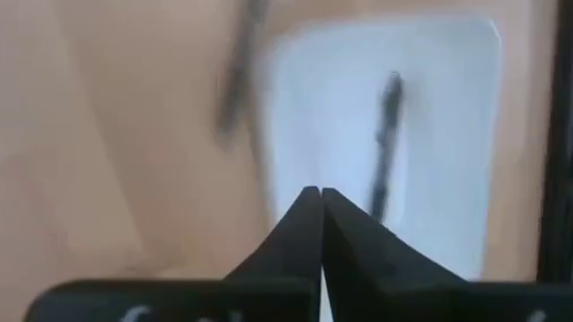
**Question:** Depth reading at the white rectangular plastic tray at (x=458, y=116)? [millimeters] Use a full sentence.
**Answer:** The image puts the white rectangular plastic tray at (x=458, y=116) at a depth of 313 millimetres.

**Question:** What depth would a depth sensor at the camera report for the spot at (x=141, y=273)? [millimeters] Use a full sentence.
**Answer:** The distance from the camera to the spot at (x=141, y=273) comes out to 270 millimetres.

**Question:** which is deeper the spot at (x=492, y=85) or the spot at (x=349, y=224)
Use a full sentence.
**Answer:** As for the spot at (x=492, y=85) and the spot at (x=349, y=224), the farther away is the spot at (x=492, y=85).

